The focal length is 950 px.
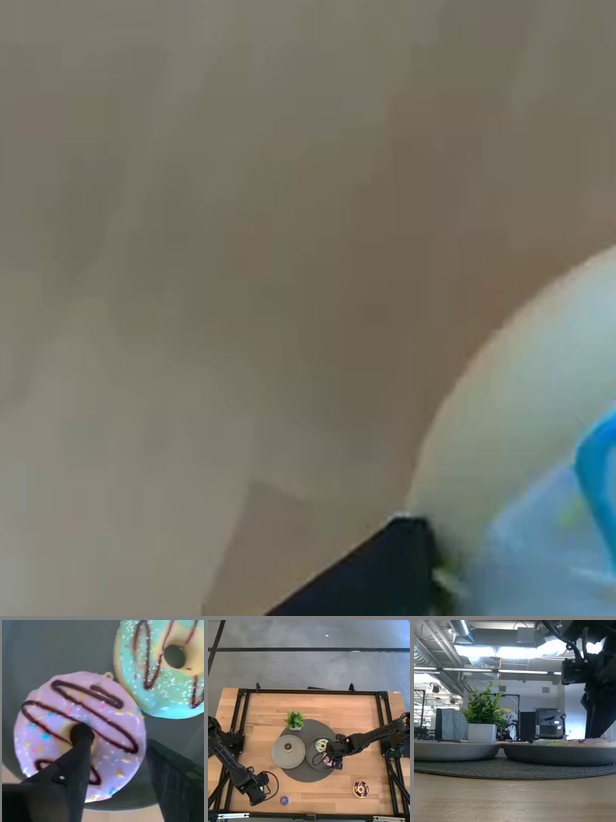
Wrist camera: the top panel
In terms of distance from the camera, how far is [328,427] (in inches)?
4.64

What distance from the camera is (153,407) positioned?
0.119 meters

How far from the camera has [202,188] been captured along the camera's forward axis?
4.26 inches

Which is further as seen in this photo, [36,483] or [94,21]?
[36,483]

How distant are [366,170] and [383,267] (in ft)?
0.037

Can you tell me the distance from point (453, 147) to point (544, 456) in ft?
0.117

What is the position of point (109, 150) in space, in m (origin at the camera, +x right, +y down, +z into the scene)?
(-0.021, -0.017, 0.108)

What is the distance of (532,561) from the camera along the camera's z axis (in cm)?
9.3

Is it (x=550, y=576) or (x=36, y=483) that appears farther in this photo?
(x=36, y=483)

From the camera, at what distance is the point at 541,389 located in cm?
9.4

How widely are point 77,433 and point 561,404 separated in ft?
0.201

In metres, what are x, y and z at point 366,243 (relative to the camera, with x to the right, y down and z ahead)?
(0.007, -0.007, 0.109)

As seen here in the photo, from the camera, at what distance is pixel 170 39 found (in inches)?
4.05

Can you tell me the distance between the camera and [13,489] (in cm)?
12.5

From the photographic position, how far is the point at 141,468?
122 millimetres

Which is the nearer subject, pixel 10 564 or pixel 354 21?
pixel 354 21

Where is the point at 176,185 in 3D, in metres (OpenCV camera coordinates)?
(-0.014, -0.013, 0.108)

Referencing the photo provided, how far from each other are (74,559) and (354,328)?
50 millimetres

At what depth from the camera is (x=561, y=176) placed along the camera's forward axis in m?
0.105
